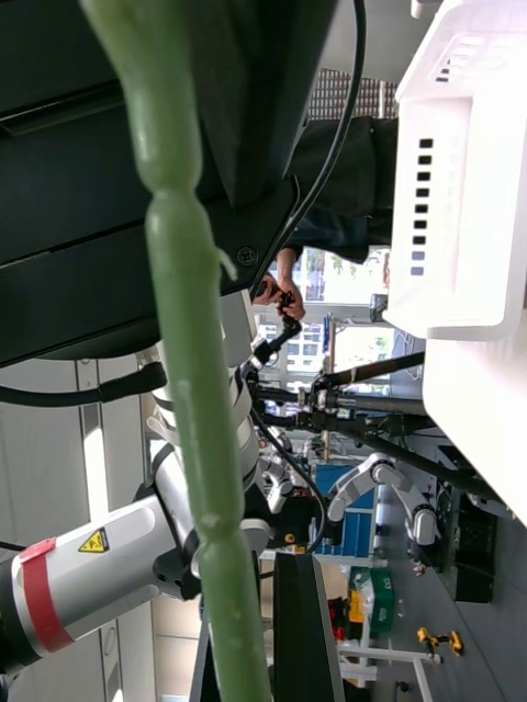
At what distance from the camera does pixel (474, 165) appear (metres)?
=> about 0.641 metres
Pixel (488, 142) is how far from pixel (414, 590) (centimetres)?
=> about 375.9 centimetres
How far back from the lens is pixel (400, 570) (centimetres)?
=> about 398.4 centimetres
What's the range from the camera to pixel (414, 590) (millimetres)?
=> about 3470 millimetres
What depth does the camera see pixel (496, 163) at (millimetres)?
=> about 567 millimetres
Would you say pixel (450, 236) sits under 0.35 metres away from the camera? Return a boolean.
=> false
